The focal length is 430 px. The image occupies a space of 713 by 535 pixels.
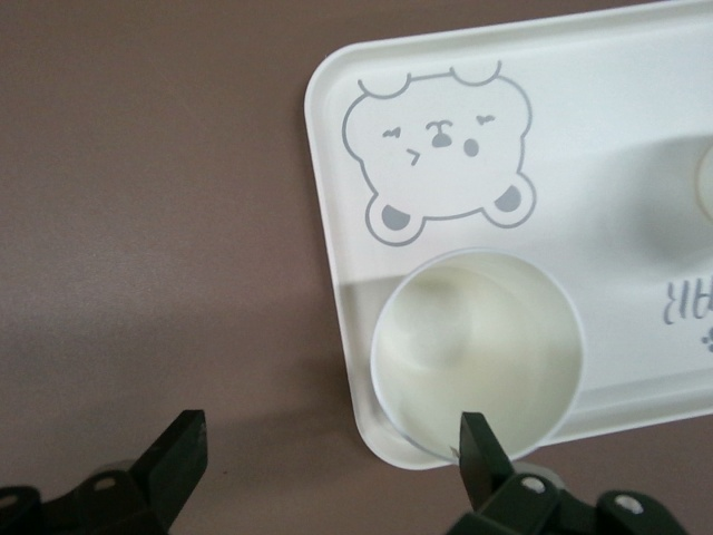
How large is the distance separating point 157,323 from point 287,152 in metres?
0.11

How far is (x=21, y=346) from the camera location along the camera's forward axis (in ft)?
0.73

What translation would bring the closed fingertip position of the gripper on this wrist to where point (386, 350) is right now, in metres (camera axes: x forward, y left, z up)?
(0.067, -0.024, 0.020)

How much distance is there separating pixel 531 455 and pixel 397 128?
0.640ft

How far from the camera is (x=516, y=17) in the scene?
0.777 feet

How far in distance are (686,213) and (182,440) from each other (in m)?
0.28

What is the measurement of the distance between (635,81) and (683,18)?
44 millimetres

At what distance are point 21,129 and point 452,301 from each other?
0.24 m

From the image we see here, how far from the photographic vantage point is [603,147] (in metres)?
0.24

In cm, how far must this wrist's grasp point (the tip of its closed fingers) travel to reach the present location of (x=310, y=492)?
8.9

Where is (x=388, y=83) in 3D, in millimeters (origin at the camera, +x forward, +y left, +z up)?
(232, -15, 102)

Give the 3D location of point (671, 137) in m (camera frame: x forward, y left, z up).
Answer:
(0.241, -0.175, 0.076)

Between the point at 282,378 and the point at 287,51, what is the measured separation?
0.17m

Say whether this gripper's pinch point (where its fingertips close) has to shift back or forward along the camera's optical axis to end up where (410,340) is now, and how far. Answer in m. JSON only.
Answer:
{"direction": "forward", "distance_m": 0.069}

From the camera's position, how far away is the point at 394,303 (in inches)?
9.14

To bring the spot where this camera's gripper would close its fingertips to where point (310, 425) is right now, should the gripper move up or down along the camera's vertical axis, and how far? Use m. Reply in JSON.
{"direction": "down", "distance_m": 0.020}

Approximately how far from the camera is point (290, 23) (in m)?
0.23

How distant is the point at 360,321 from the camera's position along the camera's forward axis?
232 mm

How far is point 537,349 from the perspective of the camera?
0.20m

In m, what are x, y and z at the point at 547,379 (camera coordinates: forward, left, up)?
(0.178, -0.078, -0.044)

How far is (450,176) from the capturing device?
0.23 m

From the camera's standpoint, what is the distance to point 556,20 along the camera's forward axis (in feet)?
0.75
